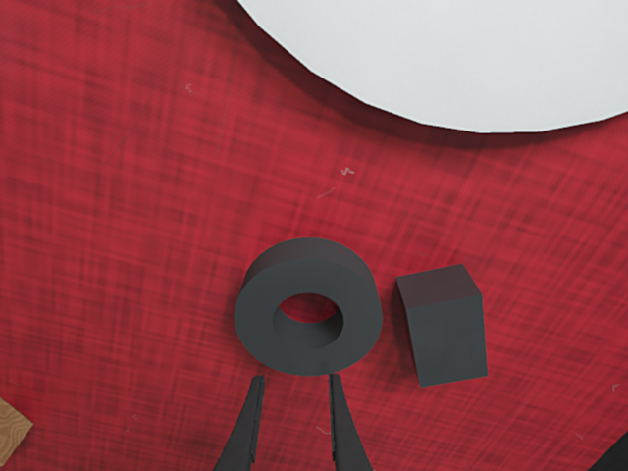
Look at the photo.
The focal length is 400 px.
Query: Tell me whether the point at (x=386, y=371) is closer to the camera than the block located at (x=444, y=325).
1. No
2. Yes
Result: 1
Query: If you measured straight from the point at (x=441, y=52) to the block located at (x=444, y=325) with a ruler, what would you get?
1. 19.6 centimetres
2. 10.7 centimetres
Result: 2
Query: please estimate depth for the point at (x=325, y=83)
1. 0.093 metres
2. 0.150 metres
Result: 2
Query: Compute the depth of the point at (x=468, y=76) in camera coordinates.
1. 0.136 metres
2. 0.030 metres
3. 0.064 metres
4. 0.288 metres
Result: 1
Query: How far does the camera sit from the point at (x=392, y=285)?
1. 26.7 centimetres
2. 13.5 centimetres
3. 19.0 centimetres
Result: 3
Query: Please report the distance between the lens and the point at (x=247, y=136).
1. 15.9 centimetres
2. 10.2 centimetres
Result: 1
